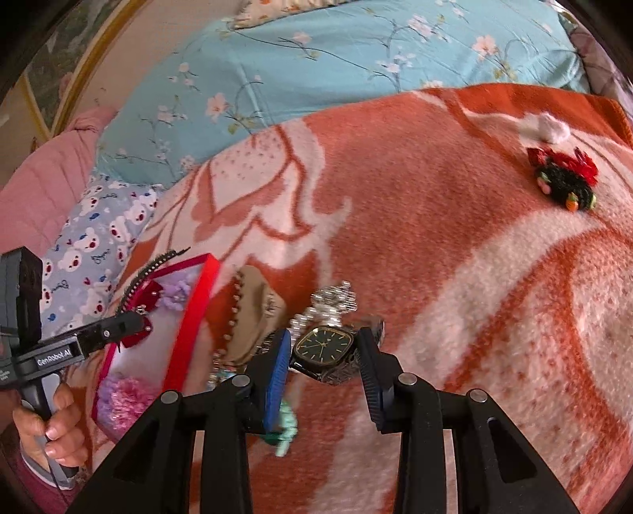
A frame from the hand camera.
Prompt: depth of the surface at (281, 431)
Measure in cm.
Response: Looks like 13.8 centimeters.

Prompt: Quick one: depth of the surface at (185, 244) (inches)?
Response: Looks like 16.0 inches.

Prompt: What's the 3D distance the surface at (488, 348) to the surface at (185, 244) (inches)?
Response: They're about 18.5 inches apart.

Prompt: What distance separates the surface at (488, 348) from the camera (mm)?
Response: Somewhere near 122 millimeters.

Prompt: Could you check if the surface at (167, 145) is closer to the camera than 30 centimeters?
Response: no

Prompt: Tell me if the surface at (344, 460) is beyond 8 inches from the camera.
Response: no

